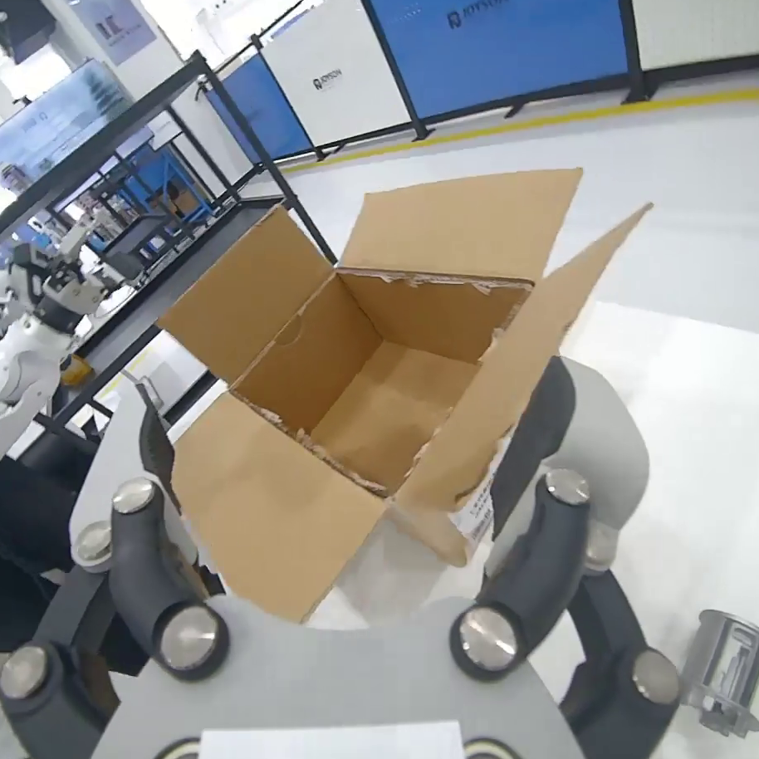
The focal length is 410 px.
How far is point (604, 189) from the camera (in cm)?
156.8
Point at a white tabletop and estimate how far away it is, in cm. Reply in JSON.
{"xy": [752, 448], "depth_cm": 32.4}
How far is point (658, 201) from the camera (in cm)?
138.3
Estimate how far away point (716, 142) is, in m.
1.420
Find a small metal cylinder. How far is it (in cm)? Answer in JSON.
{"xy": [727, 673], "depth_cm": 22.7}
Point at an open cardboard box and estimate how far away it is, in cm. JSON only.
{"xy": [271, 506], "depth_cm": 33.7}
